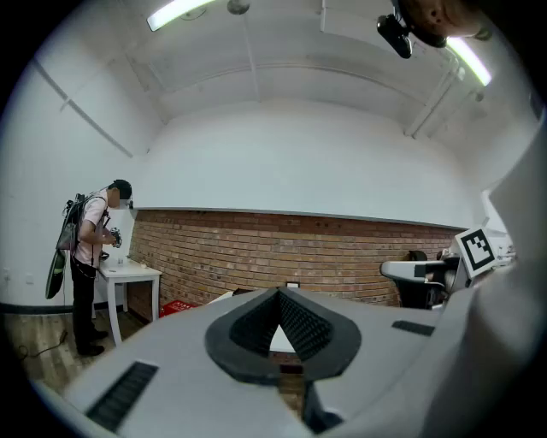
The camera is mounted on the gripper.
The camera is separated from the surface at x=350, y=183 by 99 cm.
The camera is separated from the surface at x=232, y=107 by 142 cm.
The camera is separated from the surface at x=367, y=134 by 110 cm.
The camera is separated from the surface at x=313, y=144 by 111 cm.
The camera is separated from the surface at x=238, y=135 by 123 cm.
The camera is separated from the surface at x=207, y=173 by 113 cm.
